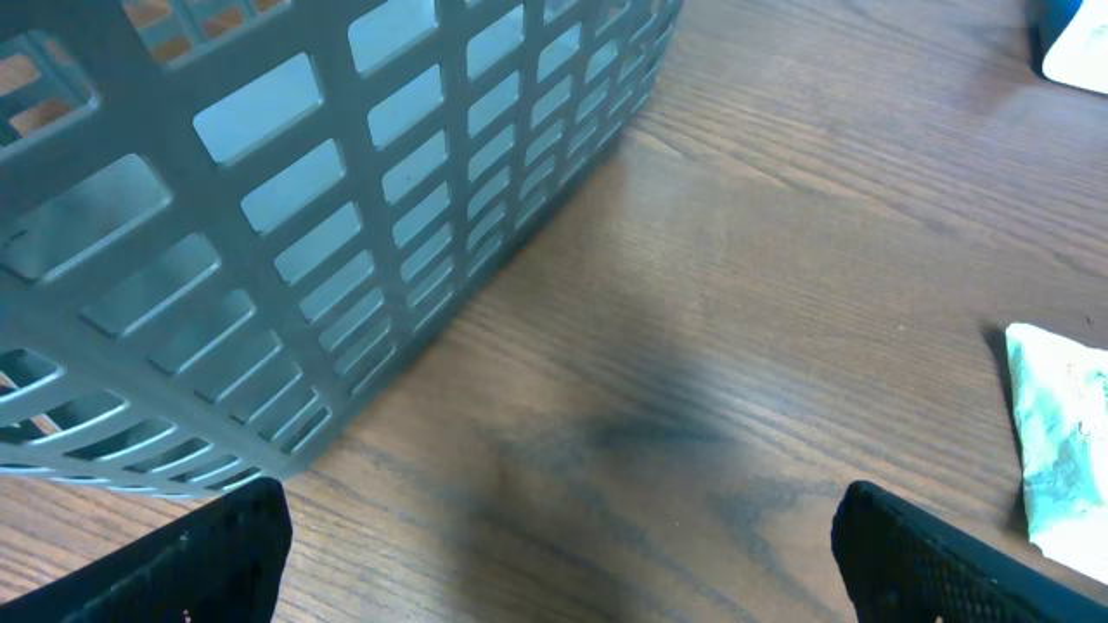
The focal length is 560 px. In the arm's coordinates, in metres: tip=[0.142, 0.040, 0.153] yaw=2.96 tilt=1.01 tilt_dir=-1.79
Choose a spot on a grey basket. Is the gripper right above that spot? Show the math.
Grey basket: pixel (286, 163)
Spot straight below the gripper: (528, 596)
Gap right in the picture ≈ -0.060 m
Gap up in the picture ≈ 0.069 m
Picture right, in the arm's axes = (cos(yaw), sin(yaw)) = (cos(2.96), sin(2.96)) = (-0.984, 0.181)
Picture up, in the arm's axes = (-sin(yaw), cos(yaw)) = (-0.181, -0.984)
Move = gap right × picture right + gap up × picture up = -0.060 × (-0.984, 0.181) + 0.069 × (-0.181, -0.984) = (0.047, -0.079) m
Target = tip + move = (0.142, 0.040) + (0.047, -0.079) = (0.189, -0.039) m
Distance to move = √(0.047² + (-0.079)²) = 0.092 m
Lined up (within 0.02 m)? 0.092 ≥ 0.02, so no
